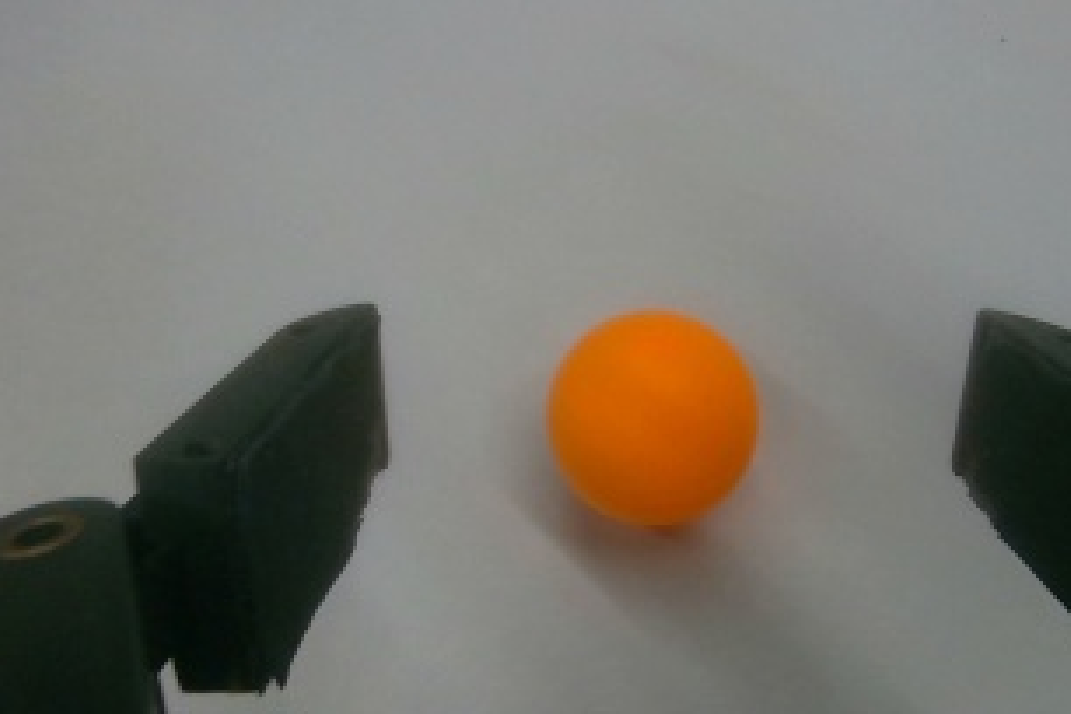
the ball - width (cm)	4
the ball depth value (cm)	13
